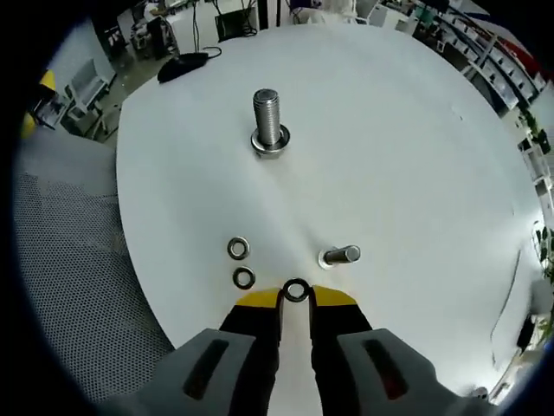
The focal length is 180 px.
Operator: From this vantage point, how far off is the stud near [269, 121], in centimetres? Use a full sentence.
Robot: Measured from the camera, the stud near [269, 121] is 13.5 cm away.
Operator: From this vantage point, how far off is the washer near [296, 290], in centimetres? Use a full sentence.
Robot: Measured from the camera, the washer near [296, 290] is 12.0 cm away.
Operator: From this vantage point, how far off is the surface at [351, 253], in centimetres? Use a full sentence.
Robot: Measured from the camera, the surface at [351, 253] is 8.9 cm away.
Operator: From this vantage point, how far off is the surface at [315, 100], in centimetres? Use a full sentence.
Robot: Measured from the camera, the surface at [315, 100] is 20.3 cm away.
